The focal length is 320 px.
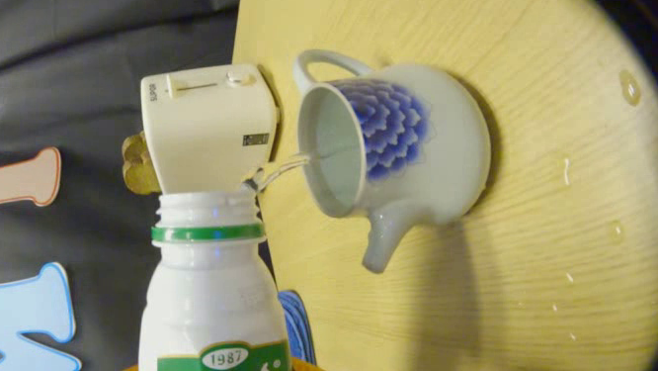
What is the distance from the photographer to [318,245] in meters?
0.358

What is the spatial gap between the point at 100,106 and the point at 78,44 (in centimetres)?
16.0

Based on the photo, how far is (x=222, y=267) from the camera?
0.086 meters

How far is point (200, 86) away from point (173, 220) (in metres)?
0.286

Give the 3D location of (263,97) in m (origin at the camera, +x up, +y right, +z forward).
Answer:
(0.112, -0.066, 0.337)

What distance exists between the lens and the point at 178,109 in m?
0.300

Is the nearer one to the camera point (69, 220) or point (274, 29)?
point (274, 29)

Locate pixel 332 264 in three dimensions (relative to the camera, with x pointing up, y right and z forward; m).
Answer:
(-0.093, 0.006, 0.328)

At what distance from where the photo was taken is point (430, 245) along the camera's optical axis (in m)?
0.184

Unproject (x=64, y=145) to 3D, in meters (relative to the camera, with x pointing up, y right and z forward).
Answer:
(0.112, -0.494, 0.452)

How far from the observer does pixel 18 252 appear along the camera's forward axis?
33.0cm

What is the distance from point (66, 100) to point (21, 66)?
164 mm

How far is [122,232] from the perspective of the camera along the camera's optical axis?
423 millimetres

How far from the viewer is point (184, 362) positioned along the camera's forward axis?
69 mm

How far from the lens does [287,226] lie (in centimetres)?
45.4

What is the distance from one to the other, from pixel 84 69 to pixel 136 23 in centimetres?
15.2

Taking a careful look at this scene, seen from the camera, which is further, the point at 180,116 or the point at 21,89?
the point at 21,89

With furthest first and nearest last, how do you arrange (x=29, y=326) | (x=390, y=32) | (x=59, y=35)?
1. (x=59, y=35)
2. (x=29, y=326)
3. (x=390, y=32)

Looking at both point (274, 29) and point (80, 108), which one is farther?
point (80, 108)

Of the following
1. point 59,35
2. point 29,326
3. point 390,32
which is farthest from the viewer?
point 59,35

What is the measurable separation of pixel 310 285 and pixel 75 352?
1.292ft

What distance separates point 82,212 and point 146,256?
0.148 m

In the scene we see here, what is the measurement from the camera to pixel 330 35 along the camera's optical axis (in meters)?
0.213
